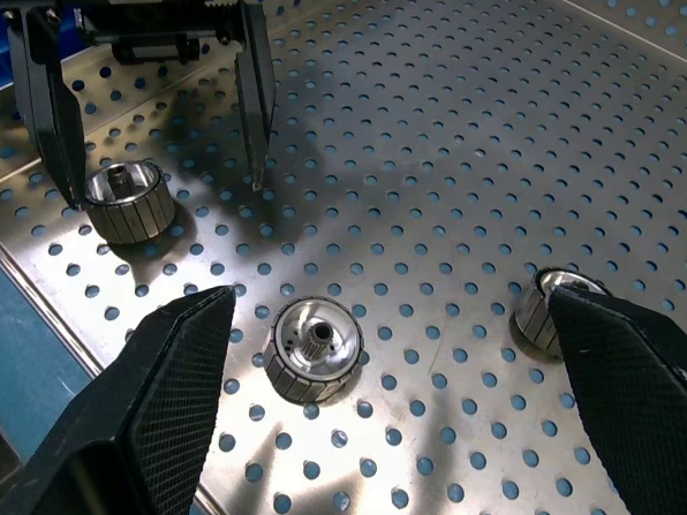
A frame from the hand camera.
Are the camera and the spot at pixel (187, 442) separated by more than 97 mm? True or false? false
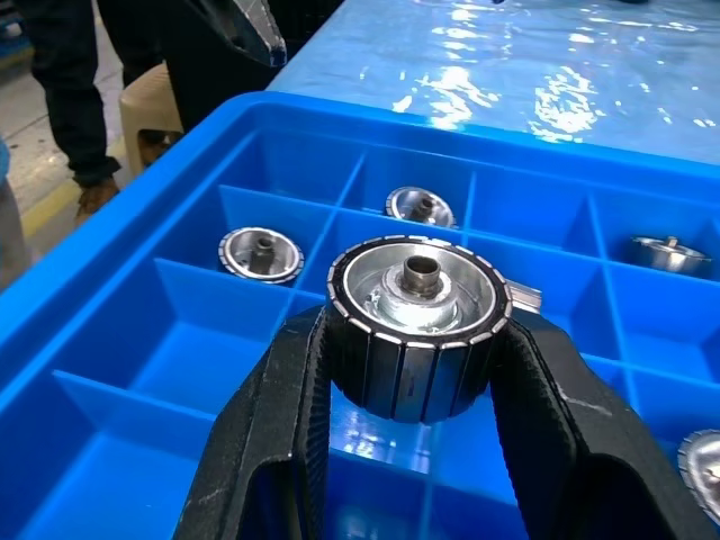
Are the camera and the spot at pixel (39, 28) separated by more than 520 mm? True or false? true
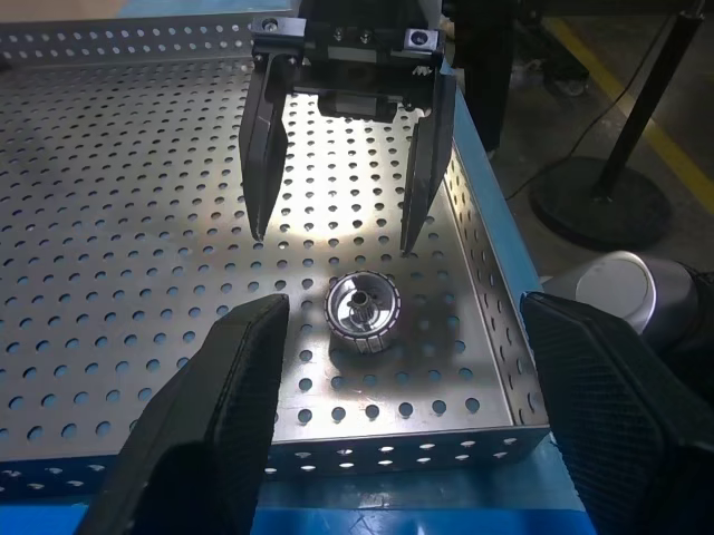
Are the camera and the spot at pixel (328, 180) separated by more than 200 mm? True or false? true
